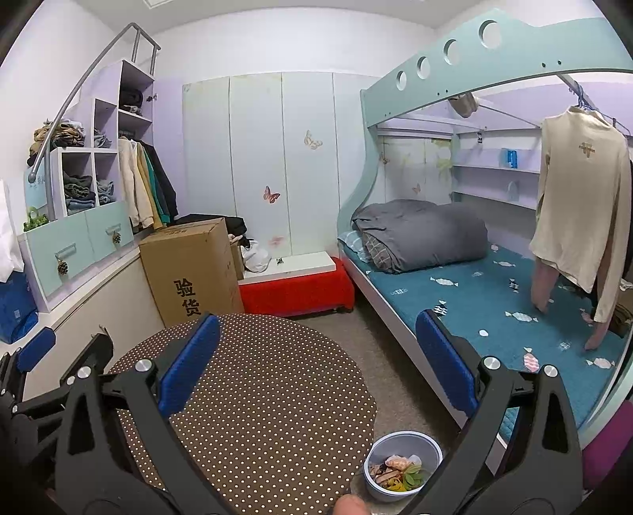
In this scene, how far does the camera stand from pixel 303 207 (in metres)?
1.879

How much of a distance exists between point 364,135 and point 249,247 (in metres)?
1.243

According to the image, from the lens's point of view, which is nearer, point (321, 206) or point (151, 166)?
point (151, 166)

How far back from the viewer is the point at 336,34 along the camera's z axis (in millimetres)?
1501

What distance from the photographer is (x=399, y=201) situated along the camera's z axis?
1905 mm

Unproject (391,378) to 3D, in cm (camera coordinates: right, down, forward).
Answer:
(39.3, 73.0, 113.6)

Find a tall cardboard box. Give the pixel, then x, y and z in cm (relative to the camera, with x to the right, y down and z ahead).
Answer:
[190,269], at (-65.1, 13.1, 111.4)

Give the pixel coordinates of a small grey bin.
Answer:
[402,464]

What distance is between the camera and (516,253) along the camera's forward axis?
140.7 centimetres

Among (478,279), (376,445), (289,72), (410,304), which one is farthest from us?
(289,72)

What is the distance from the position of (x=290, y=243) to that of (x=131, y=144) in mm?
1398

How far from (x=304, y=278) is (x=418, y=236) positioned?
801mm

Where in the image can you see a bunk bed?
(475, 285)

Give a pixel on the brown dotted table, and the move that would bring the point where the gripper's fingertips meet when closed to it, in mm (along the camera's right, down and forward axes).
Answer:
[253, 396], offset (-115, 231, 227)

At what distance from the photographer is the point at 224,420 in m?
0.300

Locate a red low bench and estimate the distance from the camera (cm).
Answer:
(297,289), 165.7 cm

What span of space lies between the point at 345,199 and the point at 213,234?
1123 mm

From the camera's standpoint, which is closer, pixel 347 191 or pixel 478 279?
pixel 478 279

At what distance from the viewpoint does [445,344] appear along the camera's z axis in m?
0.081

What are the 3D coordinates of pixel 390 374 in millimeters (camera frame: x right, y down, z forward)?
(394, 718, 1162)

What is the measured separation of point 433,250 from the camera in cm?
137.0

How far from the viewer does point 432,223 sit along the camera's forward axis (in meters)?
1.435
